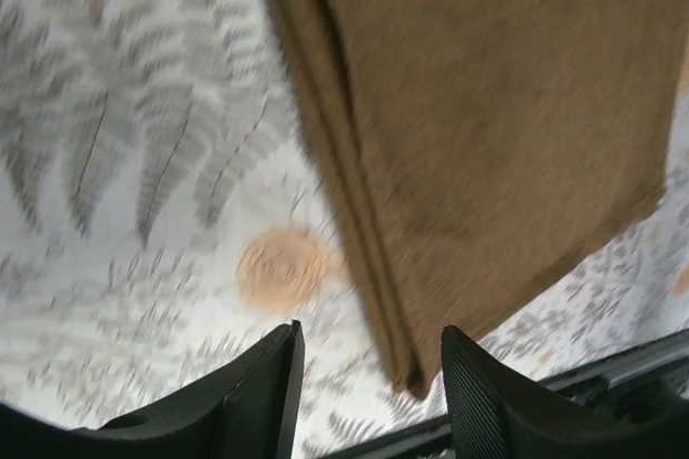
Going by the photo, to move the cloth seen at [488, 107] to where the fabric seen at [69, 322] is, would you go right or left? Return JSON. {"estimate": "left"}
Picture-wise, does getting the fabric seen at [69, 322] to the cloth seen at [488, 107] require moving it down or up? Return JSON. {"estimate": "up"}
